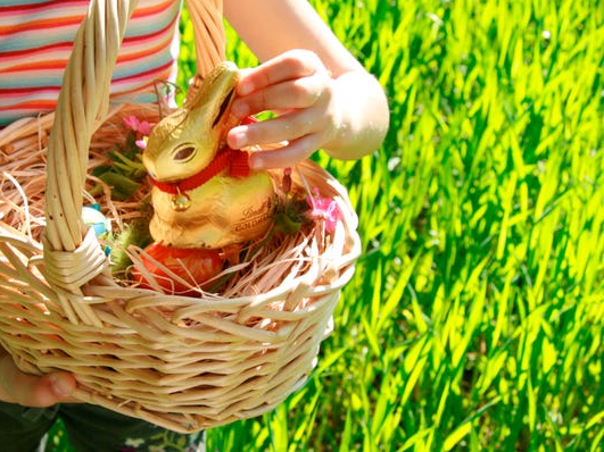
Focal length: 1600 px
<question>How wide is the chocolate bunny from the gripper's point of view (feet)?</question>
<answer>0.3 feet.</answer>
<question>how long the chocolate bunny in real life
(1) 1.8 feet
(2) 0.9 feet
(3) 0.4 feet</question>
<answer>3</answer>
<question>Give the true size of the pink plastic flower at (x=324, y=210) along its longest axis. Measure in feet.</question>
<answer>0.1 feet.</answer>
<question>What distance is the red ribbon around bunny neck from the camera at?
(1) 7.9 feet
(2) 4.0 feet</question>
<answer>2</answer>
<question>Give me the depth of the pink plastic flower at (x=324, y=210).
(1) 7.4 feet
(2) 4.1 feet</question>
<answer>2</answer>
